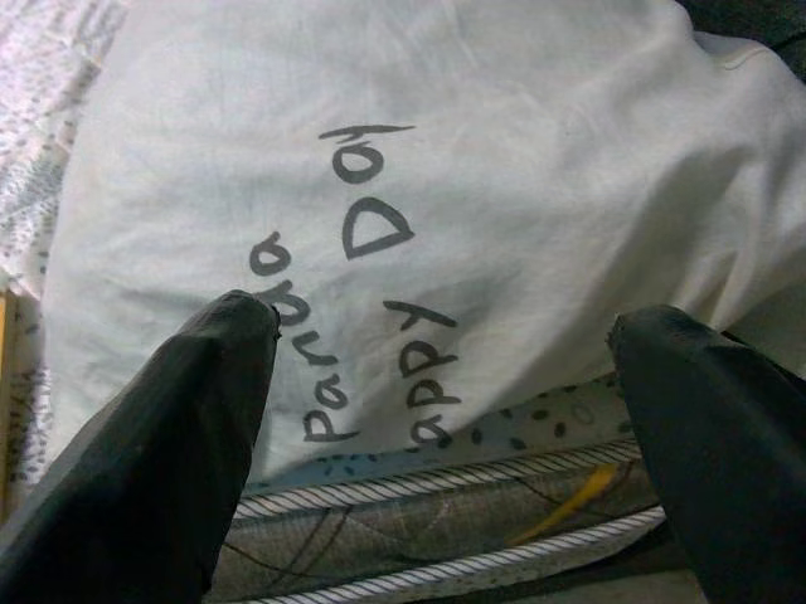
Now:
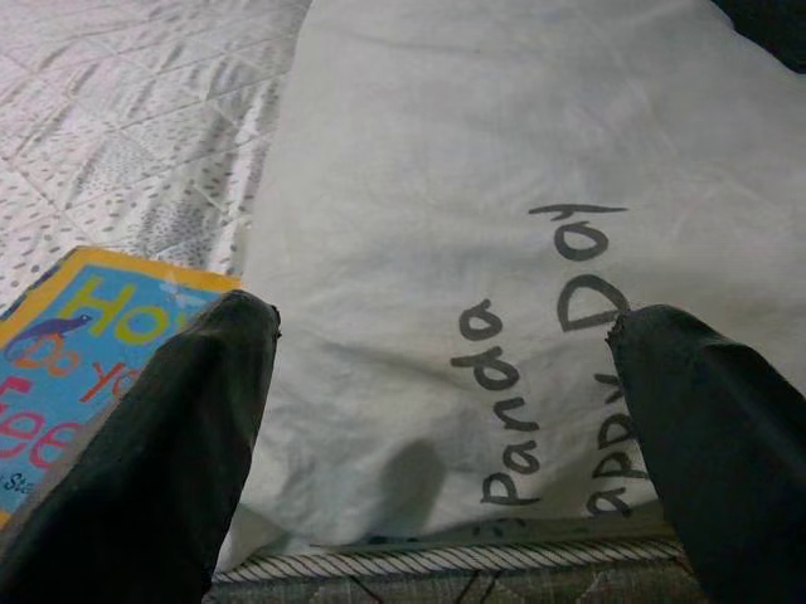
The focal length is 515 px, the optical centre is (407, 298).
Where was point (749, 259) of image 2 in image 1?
[521, 170]
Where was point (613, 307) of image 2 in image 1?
[394, 230]
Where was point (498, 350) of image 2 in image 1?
[288, 284]
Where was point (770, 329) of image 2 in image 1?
[538, 240]
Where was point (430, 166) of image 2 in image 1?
[225, 94]
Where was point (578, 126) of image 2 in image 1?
[378, 42]
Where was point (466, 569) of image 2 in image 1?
[313, 508]
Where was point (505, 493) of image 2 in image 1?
[324, 430]
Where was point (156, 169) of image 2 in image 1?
[10, 123]
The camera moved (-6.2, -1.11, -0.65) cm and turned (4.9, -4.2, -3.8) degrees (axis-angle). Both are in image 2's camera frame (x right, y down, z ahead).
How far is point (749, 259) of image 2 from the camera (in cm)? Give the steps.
In image 1: (521, 170)
Lens distortion: small
Corrected for the turn = (521, 170) rotated by (-4.9, 4.2, 3.8) degrees = (566, 223)
Parallax in x = 566 - 749 = -183 px
Pixels from centre = 566 - 407 = 159 px
Depth = (focal length * move right - pixels from centre * move ahead) / parallax = (515 * (-6.2) - 159 * (-0.65)) / (-183) = (-3193 - (-103.35)) / (-183) = -3089.65 / (-183) = 16.9 cm
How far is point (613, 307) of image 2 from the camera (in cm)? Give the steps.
In image 1: (394, 230)
Lens distortion: small
Corrected for the turn = (394, 230) rotated by (-4.9, 4.2, 3.8) degrees = (435, 275)
Parallax in x = 435 - 613 = -178 px
Pixels from centre = 435 - 407 = 28 px
Depth = (focal length * move right - pixels from centre * move ahead) / parallax = (515 * (-6.2) - 28 * (-0.65)) / (-178) = (-3193 - (-18.2)) / (-178) = -3174.8 / (-178) = 17.8 cm
